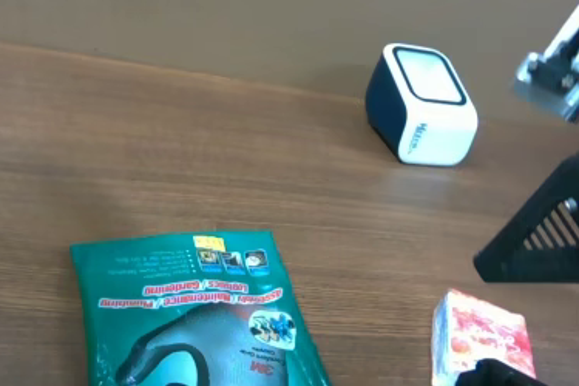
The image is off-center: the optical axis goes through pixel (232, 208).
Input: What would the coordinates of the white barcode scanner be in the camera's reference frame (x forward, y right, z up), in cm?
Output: [50.9, 18.9, 11.0]
